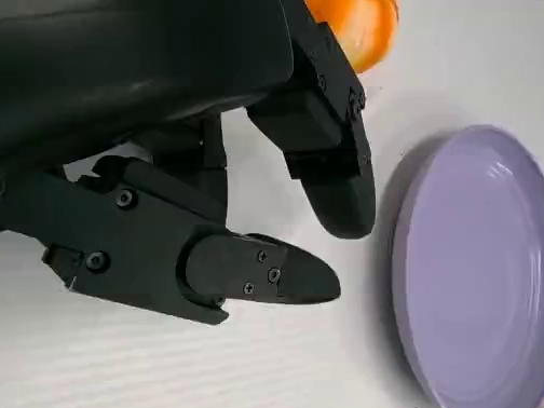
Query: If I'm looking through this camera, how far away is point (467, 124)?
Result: 30.2 cm
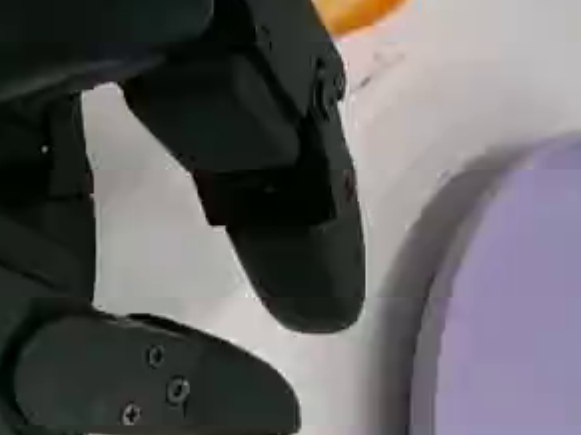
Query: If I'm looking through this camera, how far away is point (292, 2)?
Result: 13.3 cm
